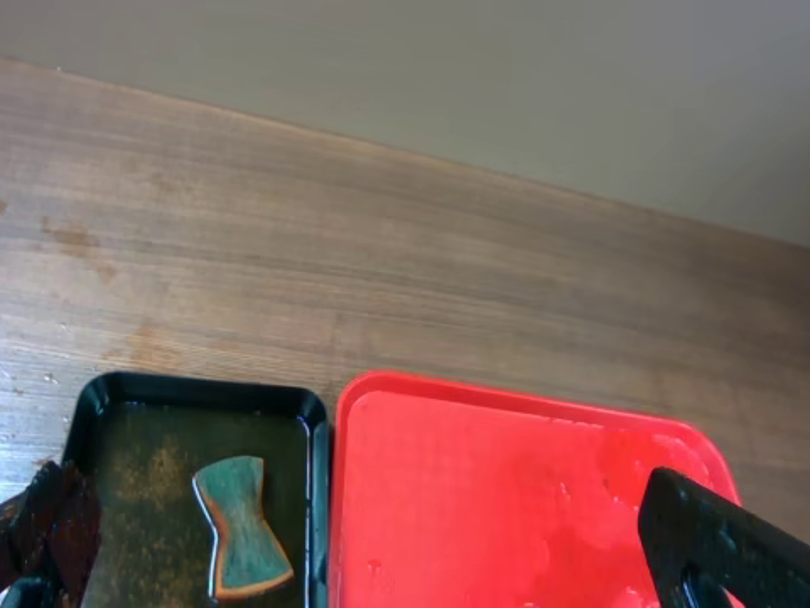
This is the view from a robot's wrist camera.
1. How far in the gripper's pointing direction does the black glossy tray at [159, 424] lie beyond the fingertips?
About 277 millimeters.
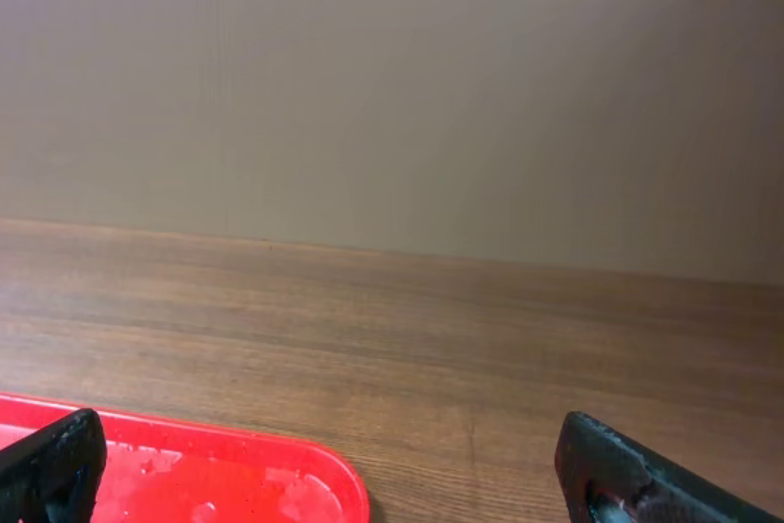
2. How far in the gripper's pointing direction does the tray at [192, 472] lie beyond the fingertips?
About 142 millimeters.
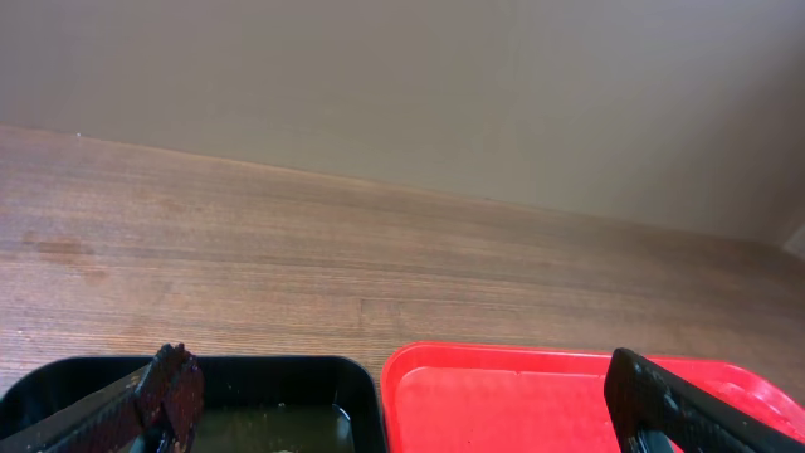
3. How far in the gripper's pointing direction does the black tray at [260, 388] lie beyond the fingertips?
About 115 millimeters.
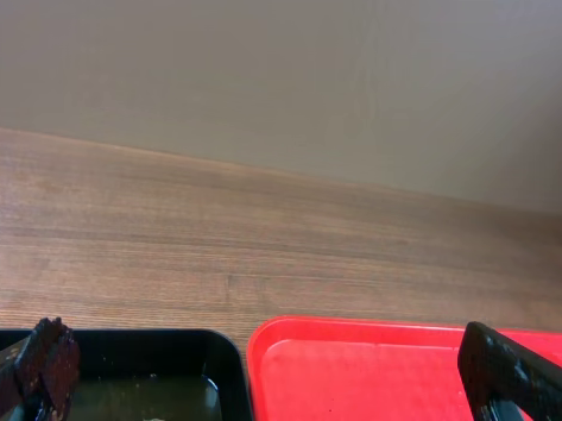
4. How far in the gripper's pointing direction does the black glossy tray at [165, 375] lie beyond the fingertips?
About 119 millimeters.
